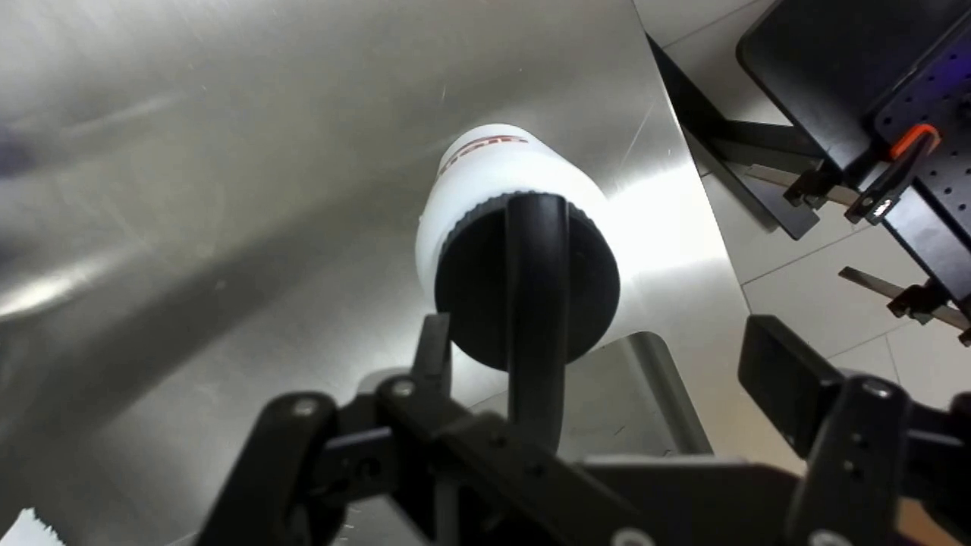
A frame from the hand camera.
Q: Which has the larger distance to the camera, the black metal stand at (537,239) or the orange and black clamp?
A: The orange and black clamp is the more distant one.
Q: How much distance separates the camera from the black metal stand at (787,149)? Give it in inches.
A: Close to 33.7 inches.
